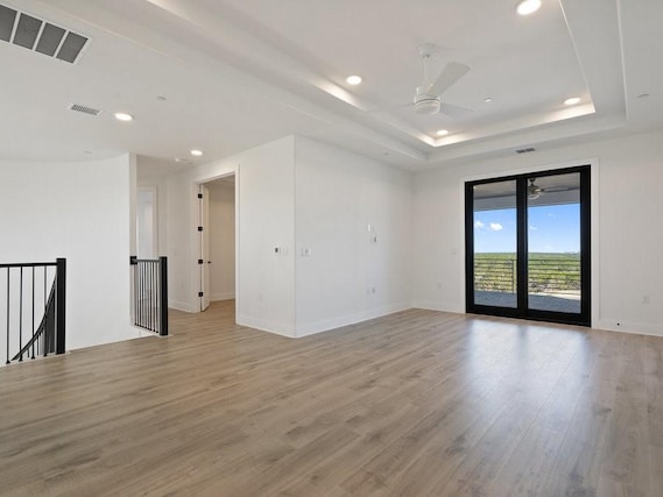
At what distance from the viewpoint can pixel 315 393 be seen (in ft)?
9.80

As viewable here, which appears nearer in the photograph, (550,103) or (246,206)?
(550,103)

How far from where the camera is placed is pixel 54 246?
21.9 ft

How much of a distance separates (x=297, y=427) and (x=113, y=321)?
5.21 meters

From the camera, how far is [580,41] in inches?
115

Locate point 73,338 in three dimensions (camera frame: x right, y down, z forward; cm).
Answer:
(-472, 164, 647)

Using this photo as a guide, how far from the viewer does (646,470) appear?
1.92 meters

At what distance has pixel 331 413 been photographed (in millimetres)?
2623

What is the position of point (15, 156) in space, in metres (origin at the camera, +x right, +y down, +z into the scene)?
(-5.46, -1.59, 6.11)

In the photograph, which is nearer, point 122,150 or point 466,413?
point 466,413

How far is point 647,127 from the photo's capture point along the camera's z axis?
15.5 ft

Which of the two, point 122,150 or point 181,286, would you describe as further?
point 181,286

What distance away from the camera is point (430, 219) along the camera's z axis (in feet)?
23.6

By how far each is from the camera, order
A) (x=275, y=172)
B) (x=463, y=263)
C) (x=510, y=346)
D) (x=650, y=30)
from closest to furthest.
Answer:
1. (x=650, y=30)
2. (x=510, y=346)
3. (x=275, y=172)
4. (x=463, y=263)

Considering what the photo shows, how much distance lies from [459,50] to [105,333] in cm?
699

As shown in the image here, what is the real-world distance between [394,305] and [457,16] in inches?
196

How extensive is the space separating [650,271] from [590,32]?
3.86 meters

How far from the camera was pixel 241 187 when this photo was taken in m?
5.78

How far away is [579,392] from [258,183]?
4714 mm

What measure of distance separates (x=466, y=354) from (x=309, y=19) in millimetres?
3787

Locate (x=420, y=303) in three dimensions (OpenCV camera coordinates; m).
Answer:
(1.84, 1.14, 7.27)

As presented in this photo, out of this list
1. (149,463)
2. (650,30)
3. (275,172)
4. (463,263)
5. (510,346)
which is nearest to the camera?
(149,463)

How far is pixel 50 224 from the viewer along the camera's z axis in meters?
6.68
